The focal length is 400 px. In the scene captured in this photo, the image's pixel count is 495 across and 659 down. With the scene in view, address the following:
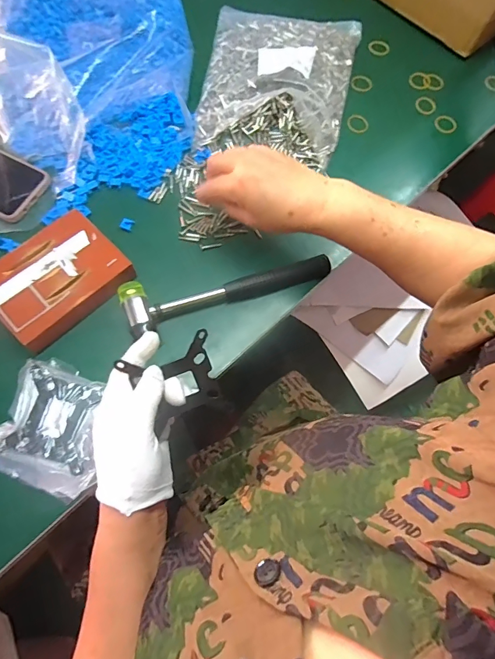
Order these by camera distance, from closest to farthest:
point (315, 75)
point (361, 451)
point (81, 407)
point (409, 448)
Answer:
point (409, 448)
point (361, 451)
point (81, 407)
point (315, 75)

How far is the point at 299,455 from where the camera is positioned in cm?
31.2

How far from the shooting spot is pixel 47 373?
410mm

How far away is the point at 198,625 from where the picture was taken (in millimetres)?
241

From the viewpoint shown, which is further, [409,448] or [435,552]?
[409,448]

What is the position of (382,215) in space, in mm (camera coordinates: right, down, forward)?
(133, -112, 385)

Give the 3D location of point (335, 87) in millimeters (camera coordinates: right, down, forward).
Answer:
(127, -350, 564)

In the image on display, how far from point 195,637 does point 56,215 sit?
457 mm

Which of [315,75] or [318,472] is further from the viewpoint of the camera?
[315,75]

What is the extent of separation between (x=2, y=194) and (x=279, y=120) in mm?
393

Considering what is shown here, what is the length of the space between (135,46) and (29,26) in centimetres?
13.9

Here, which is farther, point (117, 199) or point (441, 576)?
point (117, 199)

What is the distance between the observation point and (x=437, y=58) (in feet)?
2.09

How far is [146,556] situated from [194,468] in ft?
0.59

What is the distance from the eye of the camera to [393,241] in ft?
1.27

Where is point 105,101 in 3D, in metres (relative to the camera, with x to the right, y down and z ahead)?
(-0.195, -0.314, 0.542)

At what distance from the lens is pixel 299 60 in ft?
1.74

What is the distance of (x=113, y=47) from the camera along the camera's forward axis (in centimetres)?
55.9

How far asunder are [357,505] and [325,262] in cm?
29.3

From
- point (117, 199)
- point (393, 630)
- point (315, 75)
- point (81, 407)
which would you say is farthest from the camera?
point (315, 75)

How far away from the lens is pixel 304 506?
25.6 centimetres

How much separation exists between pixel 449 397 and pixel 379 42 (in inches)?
23.69

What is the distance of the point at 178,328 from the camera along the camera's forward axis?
0.45m
